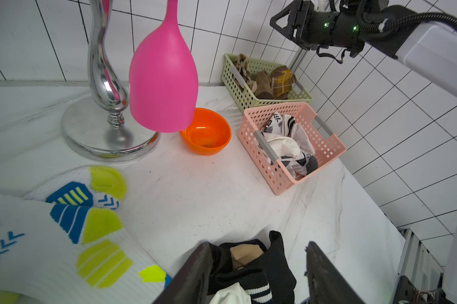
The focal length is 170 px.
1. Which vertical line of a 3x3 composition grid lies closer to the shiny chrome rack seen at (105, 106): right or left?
left
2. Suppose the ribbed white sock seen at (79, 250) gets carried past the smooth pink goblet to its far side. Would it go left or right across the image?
right
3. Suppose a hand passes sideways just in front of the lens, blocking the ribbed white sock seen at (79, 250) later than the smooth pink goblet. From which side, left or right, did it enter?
right
